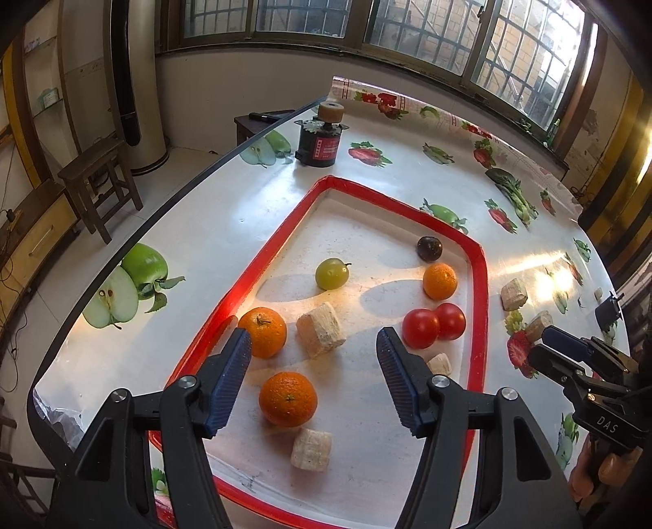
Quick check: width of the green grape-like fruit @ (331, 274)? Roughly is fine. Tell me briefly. 1 inch
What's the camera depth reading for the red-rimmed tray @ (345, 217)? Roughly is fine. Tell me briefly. 11 inches or so.
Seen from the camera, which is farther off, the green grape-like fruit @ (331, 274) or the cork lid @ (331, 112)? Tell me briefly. The cork lid is more distant.
